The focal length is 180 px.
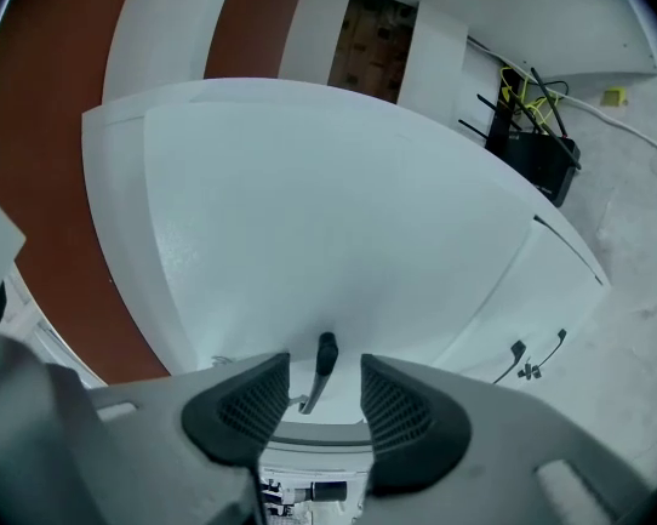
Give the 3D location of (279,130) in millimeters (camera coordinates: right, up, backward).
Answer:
(-19, 53, -63)

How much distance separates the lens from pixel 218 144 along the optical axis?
0.064m

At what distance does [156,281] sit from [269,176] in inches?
3.53

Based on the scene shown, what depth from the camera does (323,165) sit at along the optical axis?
67 mm

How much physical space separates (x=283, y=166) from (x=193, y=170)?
0.043 m

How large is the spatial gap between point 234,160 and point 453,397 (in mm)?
132

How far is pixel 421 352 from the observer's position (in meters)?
0.114

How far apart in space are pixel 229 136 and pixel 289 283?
0.229 feet

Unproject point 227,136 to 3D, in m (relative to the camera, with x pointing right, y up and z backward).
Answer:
(-0.042, 0.053, -0.062)

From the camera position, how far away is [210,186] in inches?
2.85

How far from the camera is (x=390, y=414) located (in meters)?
0.073

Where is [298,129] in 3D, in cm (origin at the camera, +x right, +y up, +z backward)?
(-1.1, 5.2, -6.3)

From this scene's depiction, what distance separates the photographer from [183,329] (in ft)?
0.339

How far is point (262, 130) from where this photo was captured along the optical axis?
0.062 metres

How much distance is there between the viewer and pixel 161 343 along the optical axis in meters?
0.116

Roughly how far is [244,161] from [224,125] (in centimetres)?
1.8

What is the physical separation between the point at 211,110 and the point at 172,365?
21.5 cm

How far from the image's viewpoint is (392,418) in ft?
0.237
